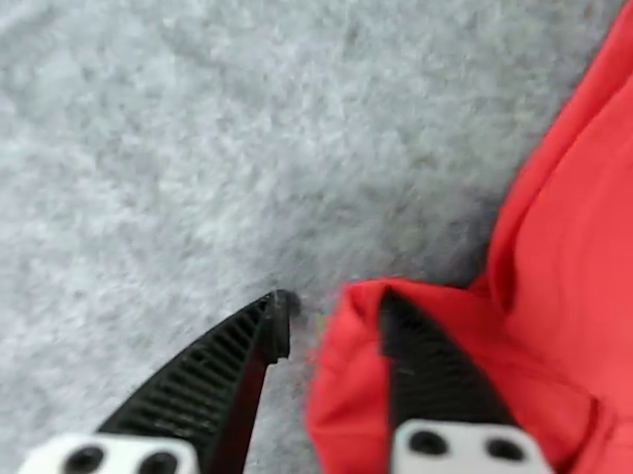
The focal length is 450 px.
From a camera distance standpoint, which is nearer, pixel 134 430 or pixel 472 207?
pixel 134 430

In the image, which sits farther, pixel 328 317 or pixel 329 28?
pixel 328 317

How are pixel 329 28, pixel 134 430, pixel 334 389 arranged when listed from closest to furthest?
1. pixel 134 430
2. pixel 329 28
3. pixel 334 389

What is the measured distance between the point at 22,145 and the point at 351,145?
77mm

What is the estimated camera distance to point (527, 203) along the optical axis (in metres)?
0.112

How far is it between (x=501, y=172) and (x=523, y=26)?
0.034m

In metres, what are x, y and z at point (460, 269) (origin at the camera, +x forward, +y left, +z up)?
(0.121, -0.042, -0.010)

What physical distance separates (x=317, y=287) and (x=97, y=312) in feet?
0.192

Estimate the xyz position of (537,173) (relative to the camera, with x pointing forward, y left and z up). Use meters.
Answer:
(0.111, -0.057, 0.014)

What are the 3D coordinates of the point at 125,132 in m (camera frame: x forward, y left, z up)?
(0.106, 0.042, 0.023)

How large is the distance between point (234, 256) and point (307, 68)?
49 millimetres

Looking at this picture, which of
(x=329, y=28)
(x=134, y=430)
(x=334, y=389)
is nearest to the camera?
(x=134, y=430)

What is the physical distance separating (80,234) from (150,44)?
49mm

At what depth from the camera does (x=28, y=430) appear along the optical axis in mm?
129

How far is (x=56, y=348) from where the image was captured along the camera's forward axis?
4.80 inches

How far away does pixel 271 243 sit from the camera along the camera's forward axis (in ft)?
0.381

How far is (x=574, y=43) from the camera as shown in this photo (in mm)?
105

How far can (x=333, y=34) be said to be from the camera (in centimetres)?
10.2

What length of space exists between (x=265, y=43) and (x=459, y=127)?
5.0 cm

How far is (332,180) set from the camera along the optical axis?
11.2 cm

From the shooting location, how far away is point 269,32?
0.101 meters

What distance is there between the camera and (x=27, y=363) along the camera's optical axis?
0.403 feet
